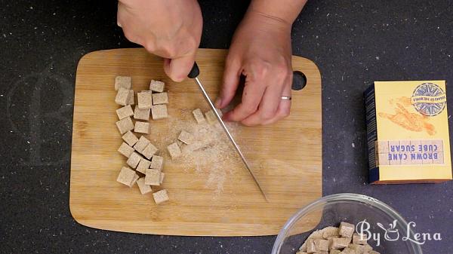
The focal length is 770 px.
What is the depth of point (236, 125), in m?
1.08
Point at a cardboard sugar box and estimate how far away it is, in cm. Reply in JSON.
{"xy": [408, 132], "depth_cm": 103.3}
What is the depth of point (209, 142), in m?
1.08
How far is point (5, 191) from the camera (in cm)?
108.3
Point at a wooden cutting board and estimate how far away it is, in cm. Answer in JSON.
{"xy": [183, 184], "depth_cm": 107.3}
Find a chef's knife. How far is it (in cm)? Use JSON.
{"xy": [219, 118], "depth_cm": 106.0}
